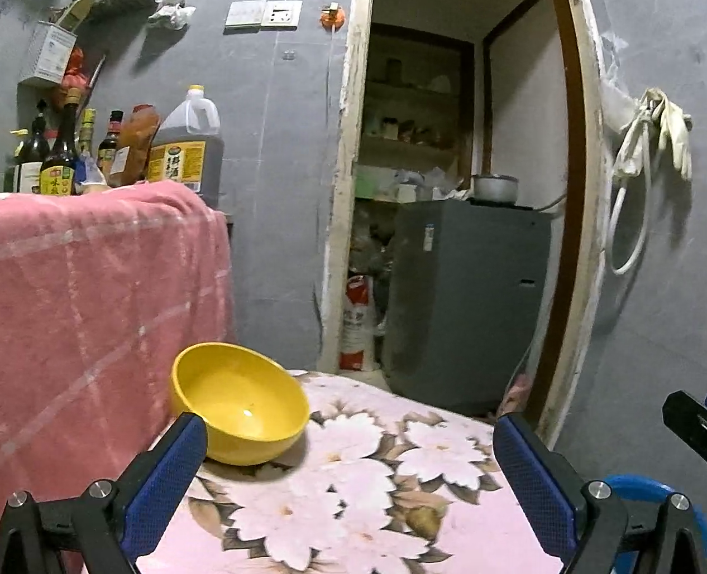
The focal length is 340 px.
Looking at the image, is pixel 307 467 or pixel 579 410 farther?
pixel 579 410

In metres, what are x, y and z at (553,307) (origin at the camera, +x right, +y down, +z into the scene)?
(0.624, 0.052, 0.943)

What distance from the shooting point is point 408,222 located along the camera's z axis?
54.95 inches

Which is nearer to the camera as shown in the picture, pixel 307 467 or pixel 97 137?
pixel 307 467

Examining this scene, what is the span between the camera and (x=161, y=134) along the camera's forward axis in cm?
50.5

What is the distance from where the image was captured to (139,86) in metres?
0.593

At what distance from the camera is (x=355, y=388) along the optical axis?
443mm

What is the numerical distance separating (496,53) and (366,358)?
1926 mm

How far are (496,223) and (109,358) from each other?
1.181 metres

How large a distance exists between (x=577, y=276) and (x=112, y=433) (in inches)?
42.05

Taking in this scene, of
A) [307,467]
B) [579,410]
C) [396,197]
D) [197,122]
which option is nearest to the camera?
[307,467]

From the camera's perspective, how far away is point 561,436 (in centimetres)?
89.1

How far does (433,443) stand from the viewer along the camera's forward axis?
34.7 centimetres

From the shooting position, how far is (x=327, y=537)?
0.219 metres

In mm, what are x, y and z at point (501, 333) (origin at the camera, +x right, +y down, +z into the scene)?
(563, 167, 1210)

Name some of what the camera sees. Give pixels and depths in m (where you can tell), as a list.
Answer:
- pink flowered cloth (362,522): 0.246 m
- pink towel (38,299)
- open doorway (457,193)
- yellow bowl (239,403): 0.348 m
- grey cabinet (468,299): 1.163 m

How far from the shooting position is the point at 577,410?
86.8 cm

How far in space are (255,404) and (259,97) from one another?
61.8 centimetres
